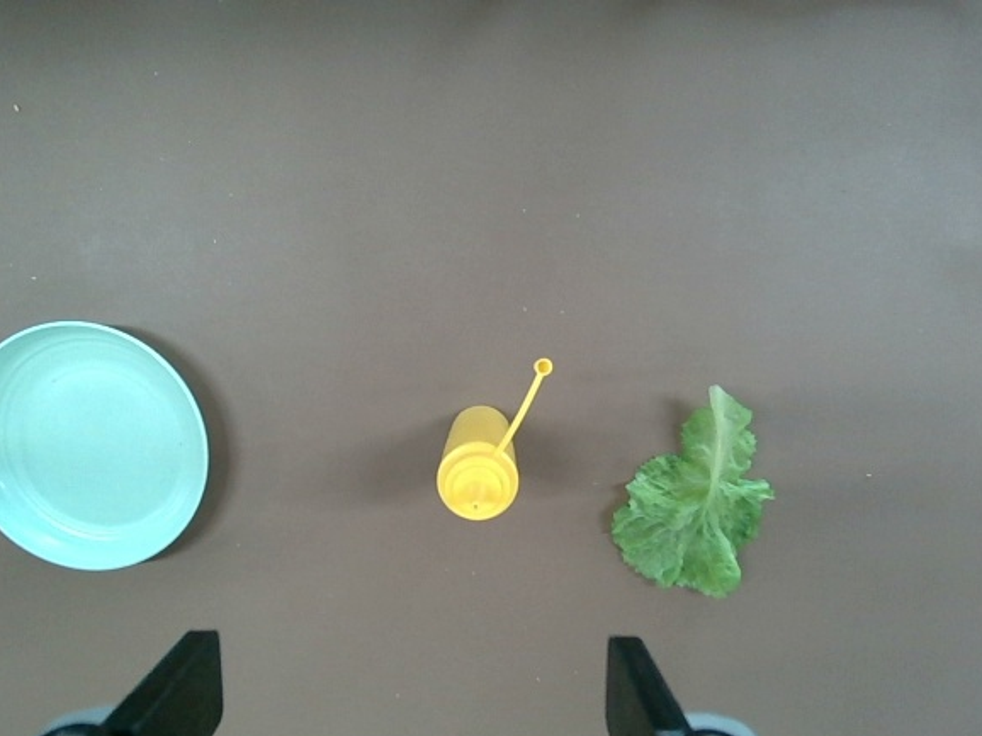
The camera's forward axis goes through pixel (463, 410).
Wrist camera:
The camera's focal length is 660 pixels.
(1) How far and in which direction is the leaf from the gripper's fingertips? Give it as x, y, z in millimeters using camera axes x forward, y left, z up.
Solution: (348, -183, -30)
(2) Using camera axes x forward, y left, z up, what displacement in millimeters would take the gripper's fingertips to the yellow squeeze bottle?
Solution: (208, -20, 24)
